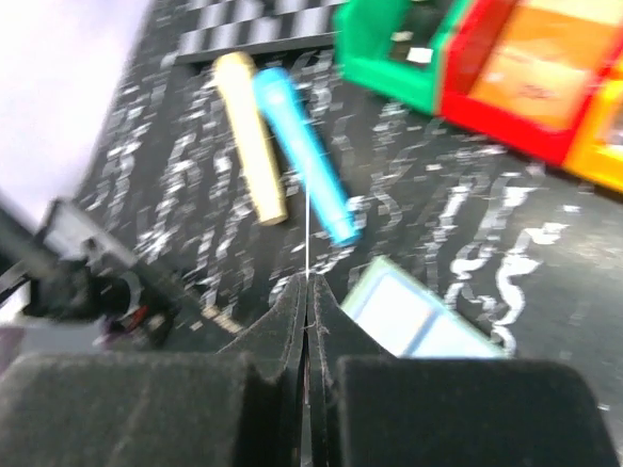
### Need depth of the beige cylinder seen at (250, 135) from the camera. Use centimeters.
50.7cm

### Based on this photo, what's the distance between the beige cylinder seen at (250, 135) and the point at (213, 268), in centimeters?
17.8cm

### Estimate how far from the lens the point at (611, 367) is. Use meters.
0.316m

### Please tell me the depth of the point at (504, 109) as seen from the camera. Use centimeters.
33.9cm

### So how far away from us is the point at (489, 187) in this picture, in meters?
0.382m

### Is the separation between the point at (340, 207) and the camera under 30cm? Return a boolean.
false

